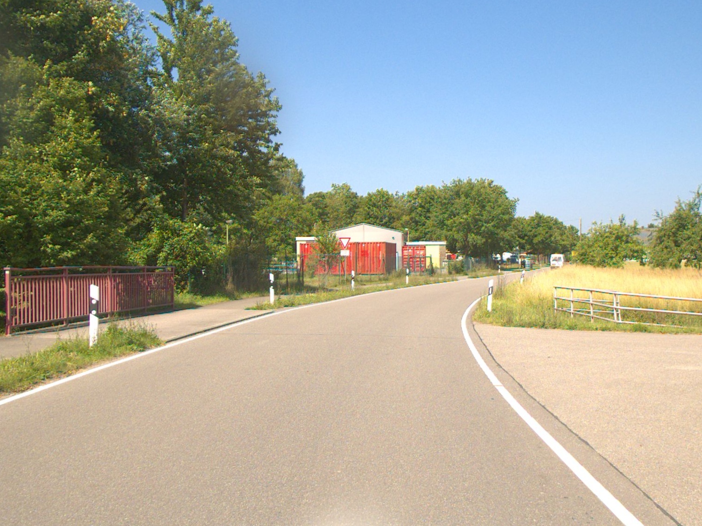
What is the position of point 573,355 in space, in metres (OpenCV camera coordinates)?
(3.85, 1.53, 12.85)

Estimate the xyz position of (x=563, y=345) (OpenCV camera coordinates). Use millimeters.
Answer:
(4128, 1526, 14451)

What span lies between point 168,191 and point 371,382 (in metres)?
24.7

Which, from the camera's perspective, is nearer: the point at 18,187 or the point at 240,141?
the point at 18,187

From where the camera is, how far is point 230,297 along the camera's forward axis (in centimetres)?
2936

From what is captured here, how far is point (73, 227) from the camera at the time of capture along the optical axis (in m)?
18.8

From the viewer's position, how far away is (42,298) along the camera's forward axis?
1798cm

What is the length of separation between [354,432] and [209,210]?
97.2 feet

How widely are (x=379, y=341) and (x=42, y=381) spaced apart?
22.5ft

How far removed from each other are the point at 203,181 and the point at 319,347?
22.5 m

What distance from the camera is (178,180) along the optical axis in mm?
31638

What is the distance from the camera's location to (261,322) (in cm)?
1856

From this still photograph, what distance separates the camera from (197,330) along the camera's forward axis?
52.1 feet

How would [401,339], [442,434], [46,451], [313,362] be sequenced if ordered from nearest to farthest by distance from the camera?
[46,451]
[442,434]
[313,362]
[401,339]

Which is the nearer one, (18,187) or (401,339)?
(401,339)

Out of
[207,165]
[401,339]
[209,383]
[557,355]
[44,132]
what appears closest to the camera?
[209,383]

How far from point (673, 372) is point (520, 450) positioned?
572cm

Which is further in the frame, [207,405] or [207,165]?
[207,165]

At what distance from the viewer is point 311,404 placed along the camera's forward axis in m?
7.99

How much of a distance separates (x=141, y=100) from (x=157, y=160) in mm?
5102

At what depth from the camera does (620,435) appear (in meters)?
6.74

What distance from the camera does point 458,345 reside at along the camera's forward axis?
1415 centimetres

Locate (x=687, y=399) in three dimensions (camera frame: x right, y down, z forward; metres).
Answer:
(3.89, 1.50, 8.54)
